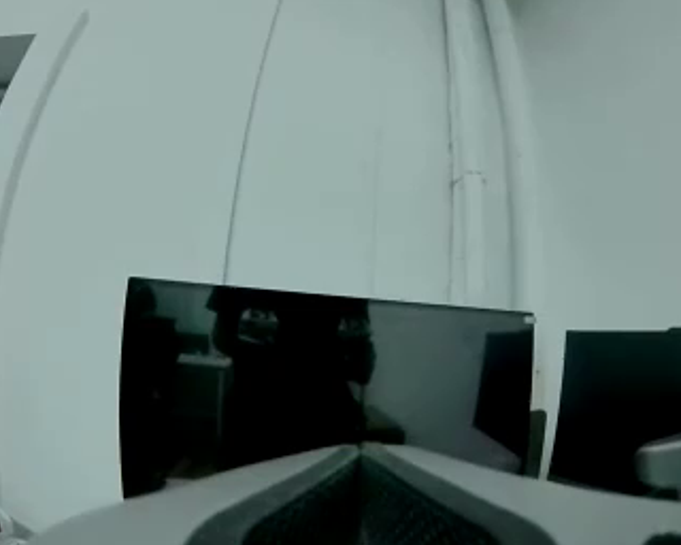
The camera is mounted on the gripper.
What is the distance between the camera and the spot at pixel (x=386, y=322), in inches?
16.9 inches
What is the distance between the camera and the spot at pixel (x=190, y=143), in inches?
23.9 inches
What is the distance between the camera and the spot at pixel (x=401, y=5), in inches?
34.2 inches
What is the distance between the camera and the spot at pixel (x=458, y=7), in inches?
33.8 inches
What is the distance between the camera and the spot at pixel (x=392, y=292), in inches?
27.6 inches
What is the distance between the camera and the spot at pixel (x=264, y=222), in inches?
25.0 inches
